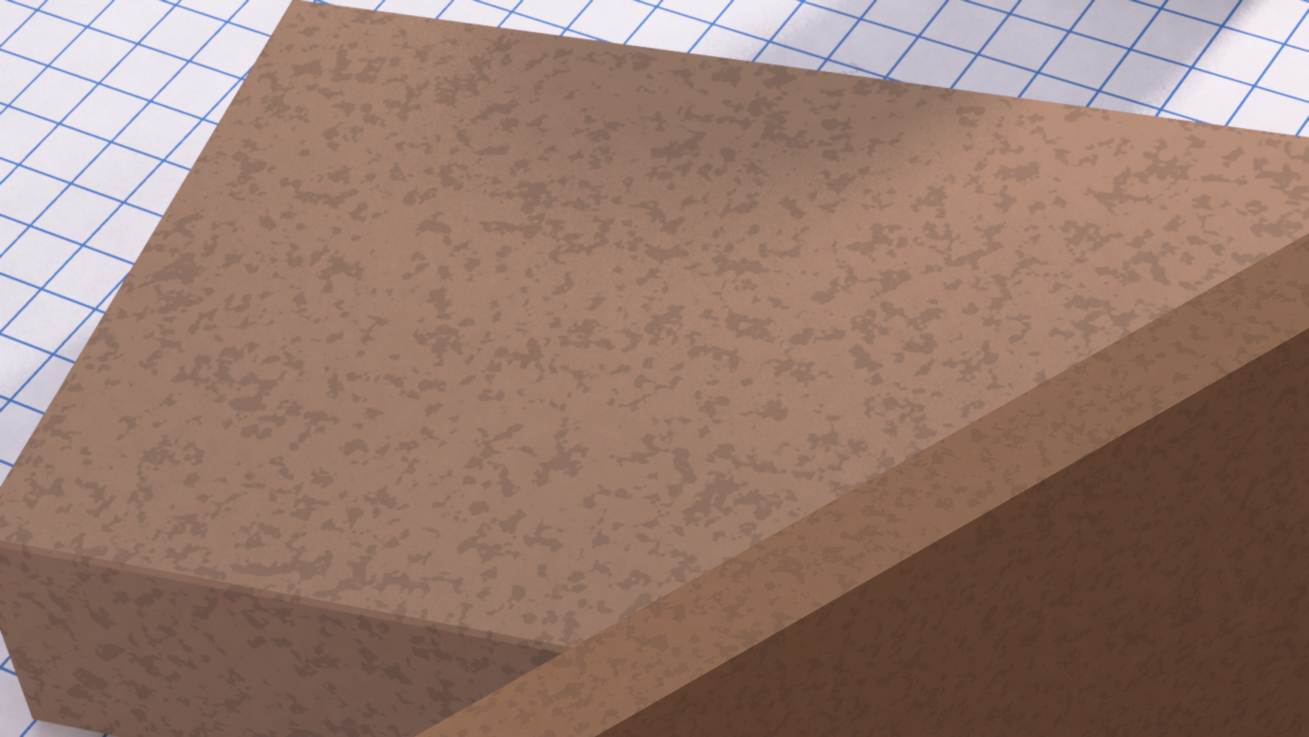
estimated depth of point 651,575 (centimetres) ... 60.2
point 465,176 camera range (centimetres) ... 67.1
point 283,264 depth (from camera) (centimetres) ... 66.1
point 1208,480/point 175,123 closer to camera ... point 1208,480
point 175,123 to point 465,176 straight line (centimetres) ... 10.9
point 1022,733 distance to camera (centimetres) ... 46.4
